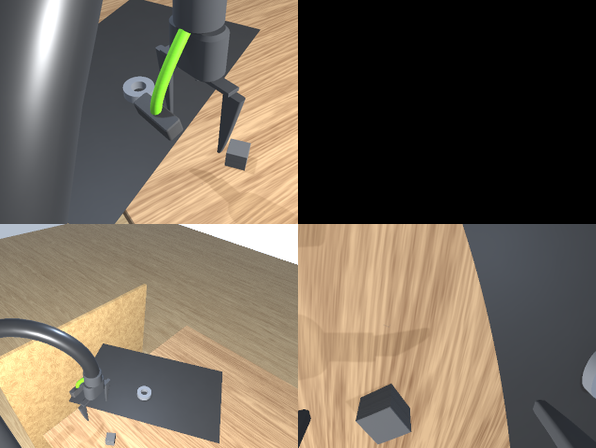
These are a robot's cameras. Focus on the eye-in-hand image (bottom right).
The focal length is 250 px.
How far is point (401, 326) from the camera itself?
0.636 ft

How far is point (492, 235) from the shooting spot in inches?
7.01

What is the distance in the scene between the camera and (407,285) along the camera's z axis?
7.14 inches

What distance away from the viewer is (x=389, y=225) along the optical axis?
16.1cm

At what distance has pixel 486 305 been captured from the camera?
0.656 ft

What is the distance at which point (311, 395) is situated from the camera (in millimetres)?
206
